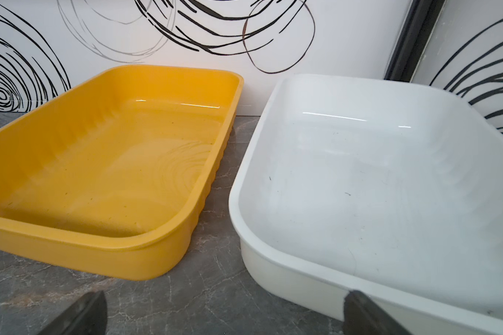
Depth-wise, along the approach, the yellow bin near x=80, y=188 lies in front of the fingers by 0.195 m.
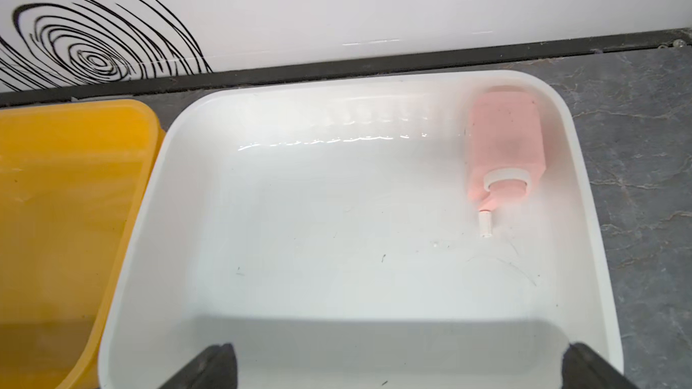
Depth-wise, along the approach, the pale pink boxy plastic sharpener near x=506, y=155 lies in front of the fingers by 0.166 m.
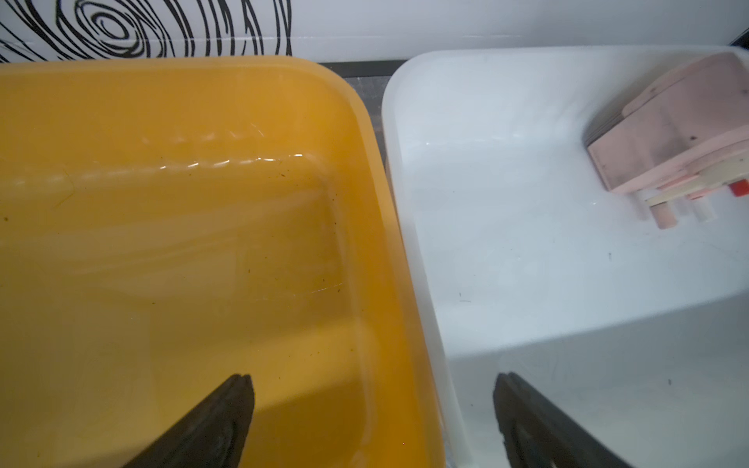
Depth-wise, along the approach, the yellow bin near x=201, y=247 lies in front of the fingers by 0.098 m.
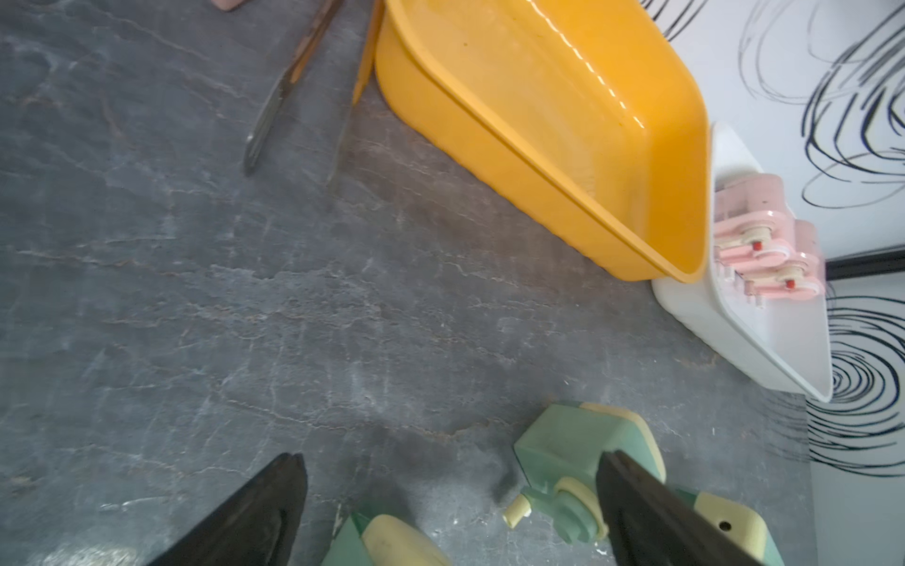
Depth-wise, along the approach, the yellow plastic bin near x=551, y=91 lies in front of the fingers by 0.326 m.
